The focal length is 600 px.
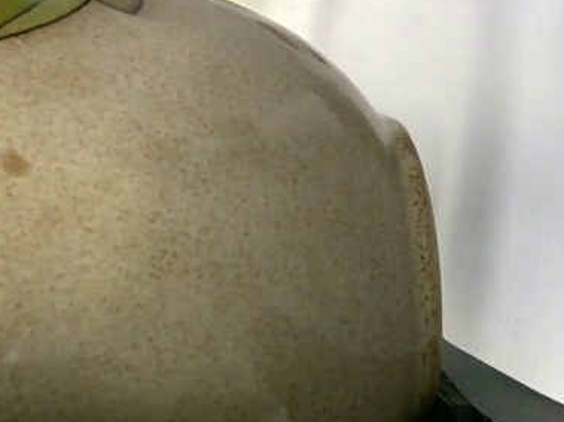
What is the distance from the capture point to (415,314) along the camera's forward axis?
0.076 meters

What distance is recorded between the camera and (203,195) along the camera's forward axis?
63 mm

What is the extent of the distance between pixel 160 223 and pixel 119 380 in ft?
0.053

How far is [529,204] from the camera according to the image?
343 millimetres

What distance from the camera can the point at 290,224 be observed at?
67 mm

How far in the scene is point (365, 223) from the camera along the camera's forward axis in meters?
0.073

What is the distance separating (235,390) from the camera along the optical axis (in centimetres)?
6.1

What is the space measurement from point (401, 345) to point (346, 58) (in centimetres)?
36.6

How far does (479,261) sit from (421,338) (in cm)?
28.6

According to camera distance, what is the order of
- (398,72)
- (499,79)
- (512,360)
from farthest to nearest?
(398,72) > (499,79) > (512,360)

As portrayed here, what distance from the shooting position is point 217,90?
0.228 feet

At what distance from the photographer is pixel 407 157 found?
3.35 inches

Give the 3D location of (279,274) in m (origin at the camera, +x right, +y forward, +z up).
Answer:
(0.000, 0.065, -0.007)

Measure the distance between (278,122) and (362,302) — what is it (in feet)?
0.076

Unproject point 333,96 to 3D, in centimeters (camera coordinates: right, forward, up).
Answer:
(0.7, 7.9, 1.5)

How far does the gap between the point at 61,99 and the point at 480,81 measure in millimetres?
350

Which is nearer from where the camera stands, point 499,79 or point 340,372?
point 340,372

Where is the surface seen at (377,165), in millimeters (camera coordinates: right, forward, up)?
(12, 78, 6)

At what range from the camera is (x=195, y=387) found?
6.0cm

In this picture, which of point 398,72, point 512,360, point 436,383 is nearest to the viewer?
point 436,383

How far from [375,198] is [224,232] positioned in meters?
0.022

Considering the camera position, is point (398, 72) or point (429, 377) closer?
point (429, 377)
